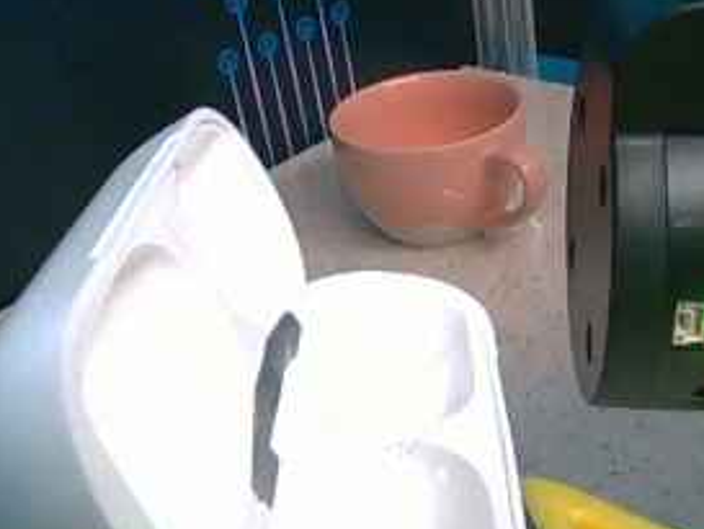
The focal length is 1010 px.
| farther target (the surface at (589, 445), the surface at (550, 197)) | the surface at (550, 197) |
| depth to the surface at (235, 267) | 8.7cm |
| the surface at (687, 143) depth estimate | 13.1cm |
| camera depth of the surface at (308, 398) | 8.8cm |
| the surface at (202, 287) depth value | 7.7cm |
